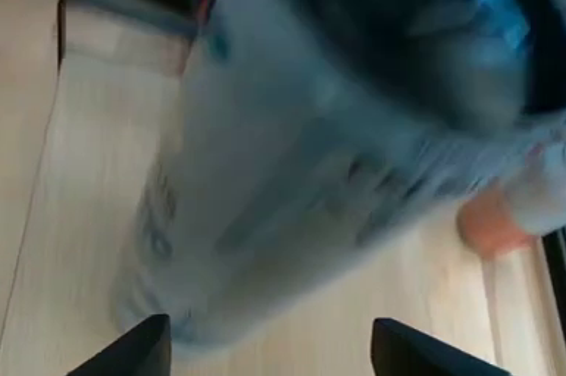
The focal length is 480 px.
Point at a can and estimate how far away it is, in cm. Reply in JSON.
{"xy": [562, 185], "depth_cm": 39.3}
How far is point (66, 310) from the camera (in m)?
0.184
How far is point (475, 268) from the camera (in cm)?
47.5
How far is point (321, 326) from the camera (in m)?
0.218
